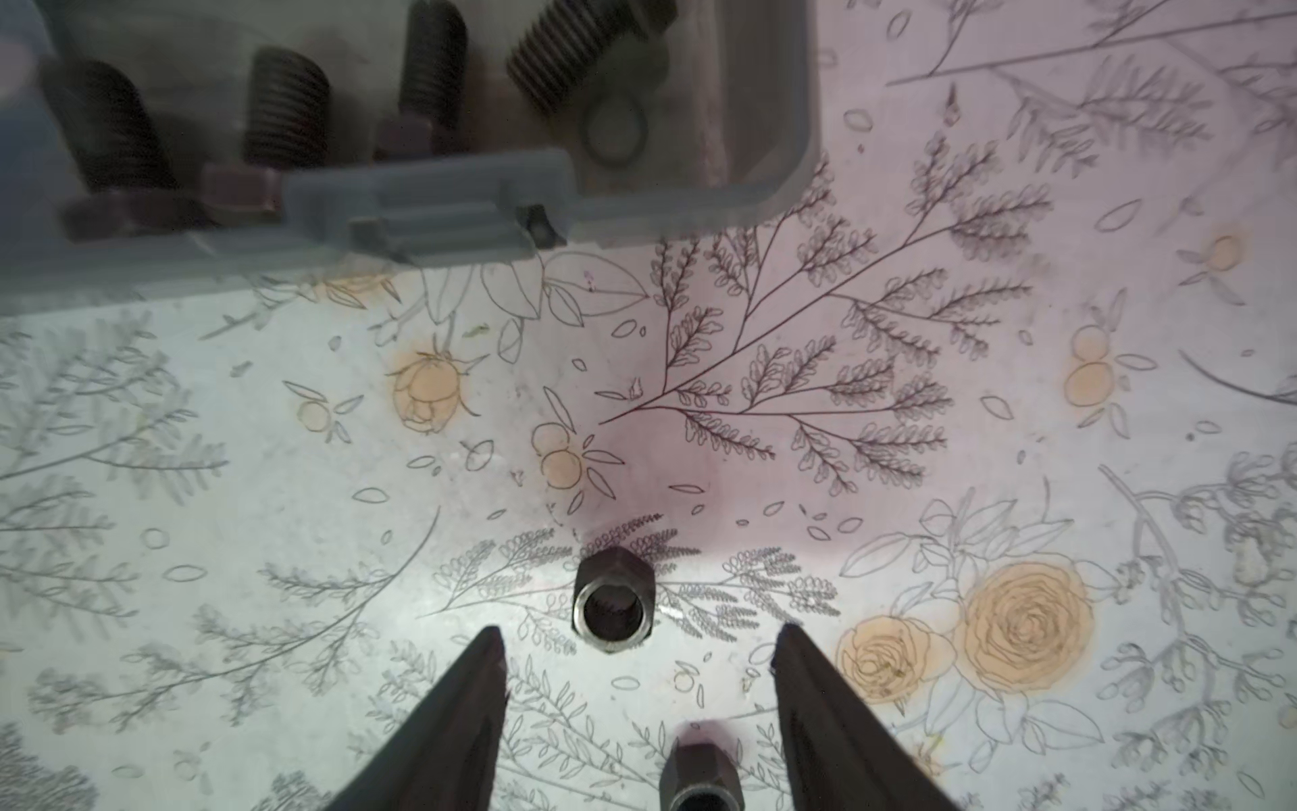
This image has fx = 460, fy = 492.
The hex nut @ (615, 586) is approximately 20 mm in width.
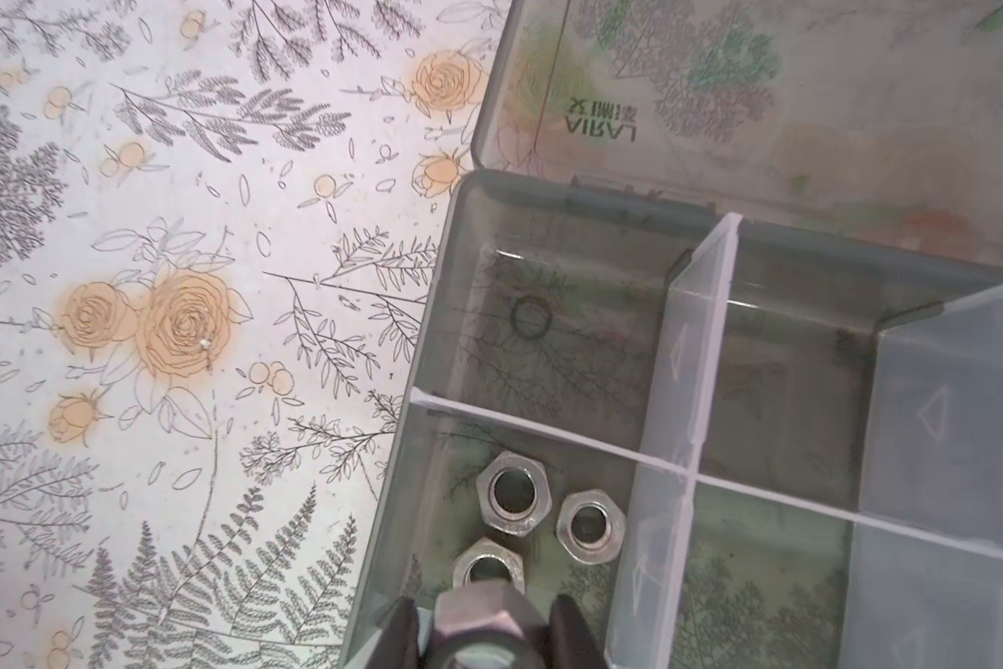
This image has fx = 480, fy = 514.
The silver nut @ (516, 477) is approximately 23 mm in width.
